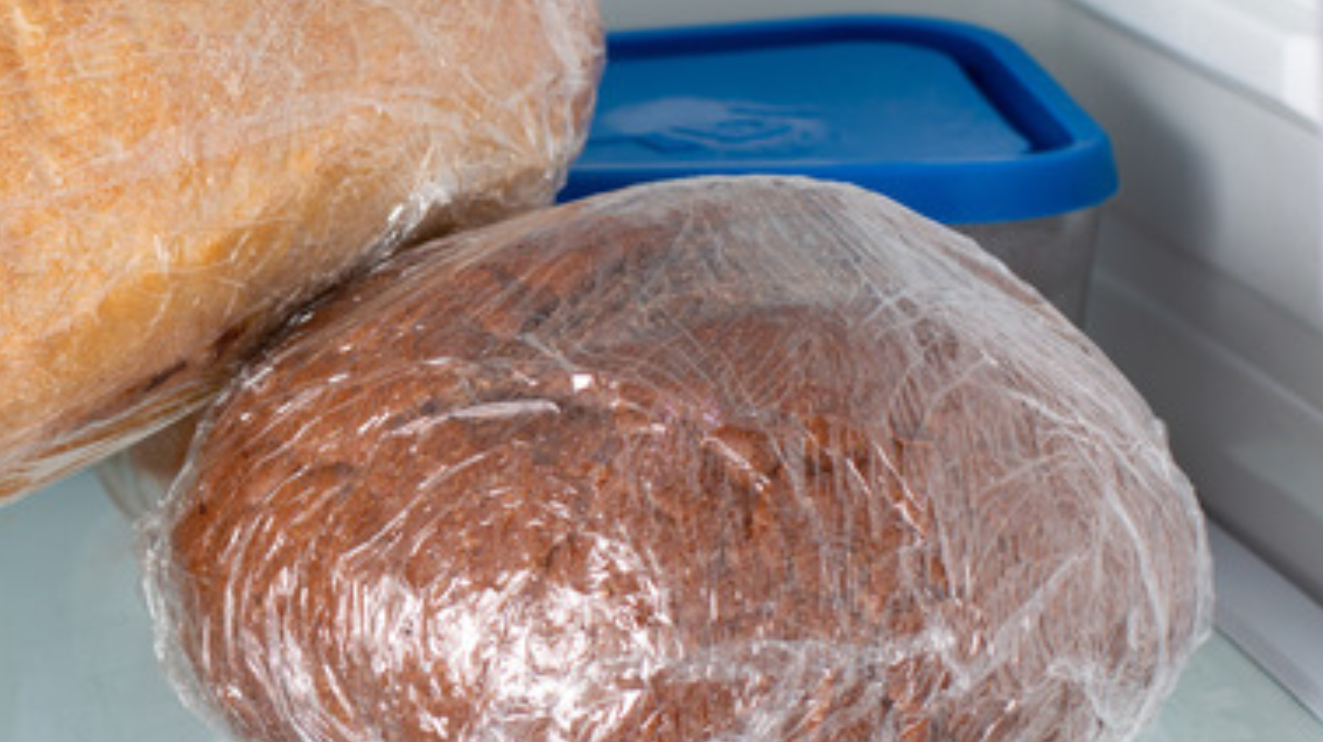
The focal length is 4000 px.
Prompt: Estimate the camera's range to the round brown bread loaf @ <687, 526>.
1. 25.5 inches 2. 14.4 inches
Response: 1

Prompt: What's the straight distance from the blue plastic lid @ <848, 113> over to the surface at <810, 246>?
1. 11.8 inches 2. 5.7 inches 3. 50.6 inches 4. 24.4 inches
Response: 2

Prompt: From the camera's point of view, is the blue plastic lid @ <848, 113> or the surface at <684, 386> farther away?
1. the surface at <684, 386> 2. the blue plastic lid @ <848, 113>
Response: 2

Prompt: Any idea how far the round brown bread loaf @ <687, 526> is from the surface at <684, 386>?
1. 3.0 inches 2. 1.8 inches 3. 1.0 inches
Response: 3

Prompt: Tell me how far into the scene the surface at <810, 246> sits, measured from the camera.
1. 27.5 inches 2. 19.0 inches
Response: 1

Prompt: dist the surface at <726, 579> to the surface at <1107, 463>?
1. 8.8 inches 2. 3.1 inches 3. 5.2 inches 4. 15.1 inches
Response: 2

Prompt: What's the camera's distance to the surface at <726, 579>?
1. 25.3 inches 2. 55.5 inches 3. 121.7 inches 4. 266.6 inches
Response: 1

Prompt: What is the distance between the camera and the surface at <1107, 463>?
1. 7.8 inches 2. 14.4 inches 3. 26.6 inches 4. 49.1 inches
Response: 3

